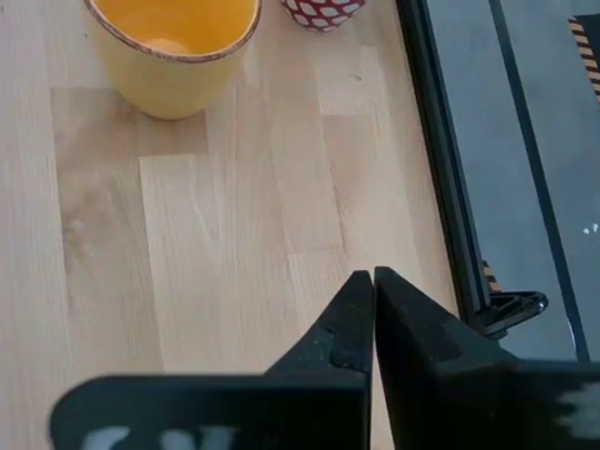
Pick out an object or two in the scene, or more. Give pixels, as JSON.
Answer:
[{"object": "orange mug", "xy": [174, 44]}]

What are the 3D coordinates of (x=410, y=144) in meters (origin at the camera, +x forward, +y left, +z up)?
(0.357, -0.098, 0.072)

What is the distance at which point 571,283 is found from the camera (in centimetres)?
154.1

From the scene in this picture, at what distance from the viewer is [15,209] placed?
0.811 feet

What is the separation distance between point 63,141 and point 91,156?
0.018 metres

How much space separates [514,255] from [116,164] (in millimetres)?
1510

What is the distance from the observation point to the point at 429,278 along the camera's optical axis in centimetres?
33.9

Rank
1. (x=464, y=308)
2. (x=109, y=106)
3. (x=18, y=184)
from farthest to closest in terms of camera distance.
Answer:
(x=464, y=308), (x=109, y=106), (x=18, y=184)

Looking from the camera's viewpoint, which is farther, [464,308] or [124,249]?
[464,308]

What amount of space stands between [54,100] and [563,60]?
214.2 centimetres

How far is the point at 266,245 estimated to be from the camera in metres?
0.296

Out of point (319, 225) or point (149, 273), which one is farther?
point (319, 225)

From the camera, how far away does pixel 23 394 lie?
0.233 metres

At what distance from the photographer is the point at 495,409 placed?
4.0 cm

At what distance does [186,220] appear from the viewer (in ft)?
0.919

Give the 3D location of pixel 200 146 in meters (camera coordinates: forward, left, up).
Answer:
(0.293, 0.070, 0.055)

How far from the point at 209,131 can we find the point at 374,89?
151 mm

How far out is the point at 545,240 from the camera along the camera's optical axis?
5.029 feet
